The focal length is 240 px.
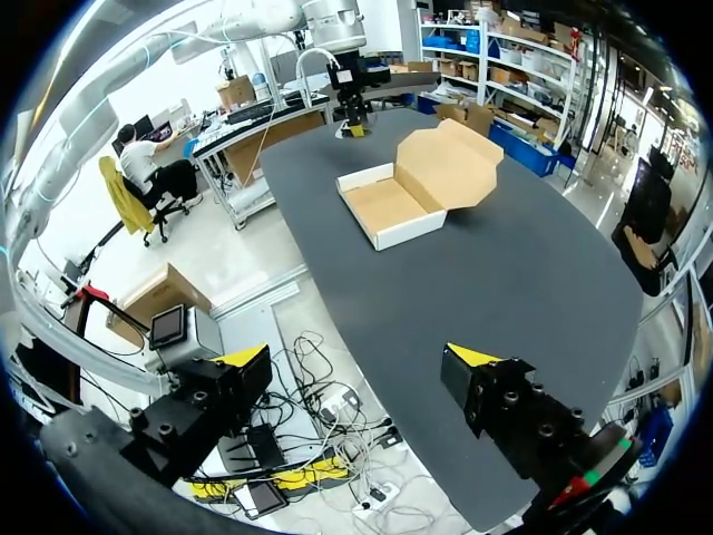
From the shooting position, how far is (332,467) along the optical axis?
0.703 m

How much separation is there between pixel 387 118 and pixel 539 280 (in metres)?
0.815

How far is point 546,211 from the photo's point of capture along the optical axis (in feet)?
1.426

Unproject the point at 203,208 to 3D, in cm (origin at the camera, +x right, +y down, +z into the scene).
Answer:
(-154.8, -58.8, 192.1)

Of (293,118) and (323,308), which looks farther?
(293,118)

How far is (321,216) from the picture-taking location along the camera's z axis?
48.1 centimetres

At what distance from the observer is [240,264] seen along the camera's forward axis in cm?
142.5

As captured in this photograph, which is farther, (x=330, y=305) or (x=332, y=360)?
(x=332, y=360)

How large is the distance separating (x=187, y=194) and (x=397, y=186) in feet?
8.000

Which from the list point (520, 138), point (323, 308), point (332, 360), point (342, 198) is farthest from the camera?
point (520, 138)

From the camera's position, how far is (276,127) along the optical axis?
1.373 m

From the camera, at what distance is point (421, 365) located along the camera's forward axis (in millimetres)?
291

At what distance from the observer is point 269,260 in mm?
1415

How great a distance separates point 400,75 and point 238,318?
2.356 m

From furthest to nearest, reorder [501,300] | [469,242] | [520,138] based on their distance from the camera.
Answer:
1. [520,138]
2. [469,242]
3. [501,300]

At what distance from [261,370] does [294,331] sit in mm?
1073

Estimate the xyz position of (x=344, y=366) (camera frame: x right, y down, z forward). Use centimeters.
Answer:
(-6.2, 43.3, 97.6)

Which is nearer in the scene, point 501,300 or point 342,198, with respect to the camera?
point 501,300

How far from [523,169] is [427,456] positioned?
75.2cm

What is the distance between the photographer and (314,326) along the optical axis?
111.0cm

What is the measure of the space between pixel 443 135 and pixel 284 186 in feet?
1.364

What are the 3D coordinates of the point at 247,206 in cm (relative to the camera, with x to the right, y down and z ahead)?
(-83.3, -46.0, 158.8)

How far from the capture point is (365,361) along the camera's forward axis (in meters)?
0.303
